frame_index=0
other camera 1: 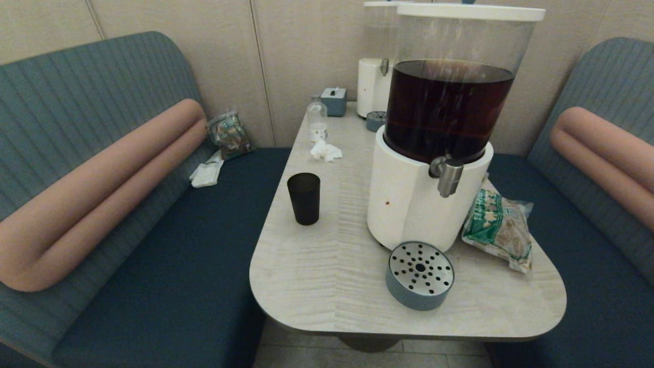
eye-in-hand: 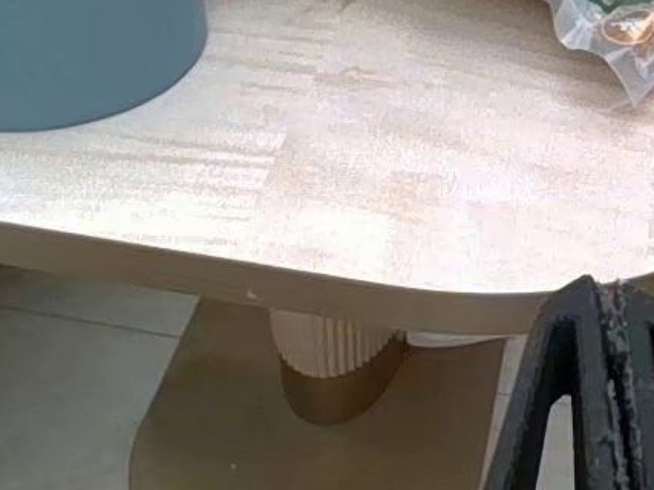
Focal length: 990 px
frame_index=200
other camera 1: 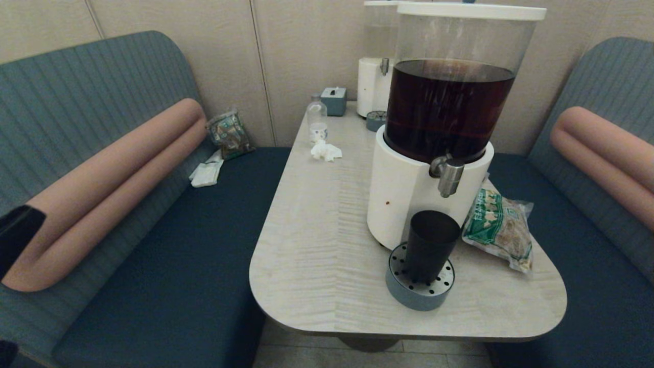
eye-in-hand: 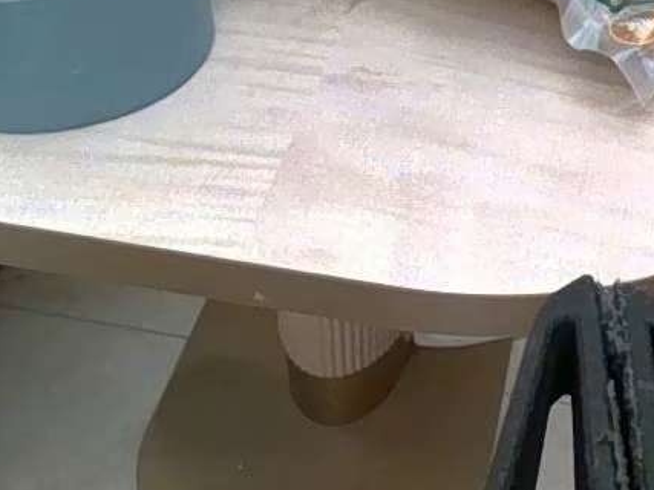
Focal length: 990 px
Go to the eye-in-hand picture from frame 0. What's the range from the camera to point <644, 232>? 12.1 inches from the camera.
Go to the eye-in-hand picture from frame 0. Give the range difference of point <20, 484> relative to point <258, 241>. 29.9 inches behind.
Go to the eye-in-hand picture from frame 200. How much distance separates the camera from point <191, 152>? About 13.9 inches.
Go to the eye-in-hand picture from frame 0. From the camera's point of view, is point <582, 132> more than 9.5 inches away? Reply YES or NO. YES
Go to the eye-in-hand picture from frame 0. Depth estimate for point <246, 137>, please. That's 14.1 inches.
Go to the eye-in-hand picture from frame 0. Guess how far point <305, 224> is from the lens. The camera is 12.7 inches from point <305, 224>.
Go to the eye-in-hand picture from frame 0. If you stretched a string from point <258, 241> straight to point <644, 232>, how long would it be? That's roughly 4.8 inches.
